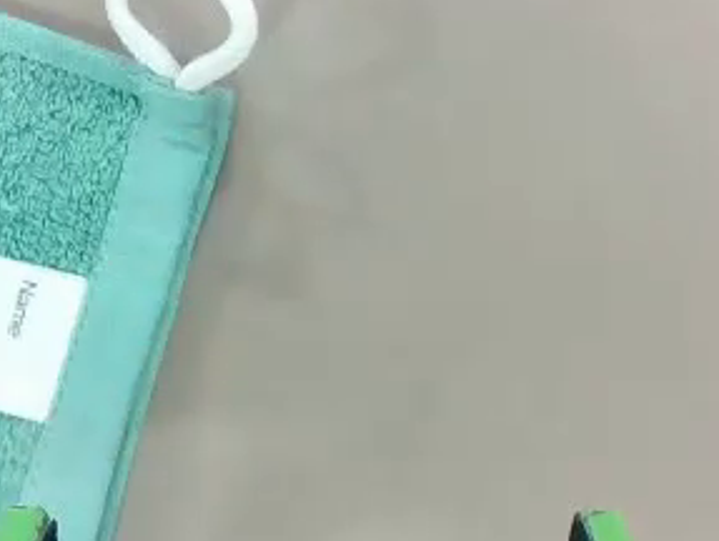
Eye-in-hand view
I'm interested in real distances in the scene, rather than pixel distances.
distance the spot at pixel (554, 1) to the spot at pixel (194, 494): 14.5cm
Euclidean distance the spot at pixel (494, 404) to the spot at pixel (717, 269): 7.1cm
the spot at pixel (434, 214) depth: 20.8cm
